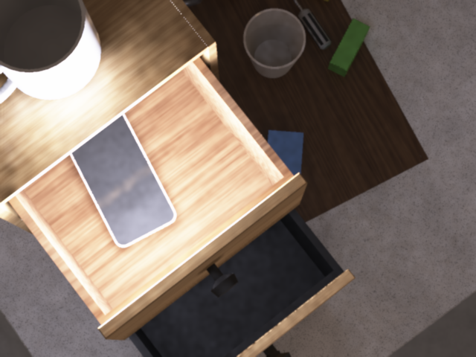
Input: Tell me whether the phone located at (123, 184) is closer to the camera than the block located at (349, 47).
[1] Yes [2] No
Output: 1
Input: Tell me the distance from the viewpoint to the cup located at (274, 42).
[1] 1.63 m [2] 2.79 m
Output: 1
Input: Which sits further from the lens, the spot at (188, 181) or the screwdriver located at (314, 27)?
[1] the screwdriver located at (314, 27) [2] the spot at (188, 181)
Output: 1
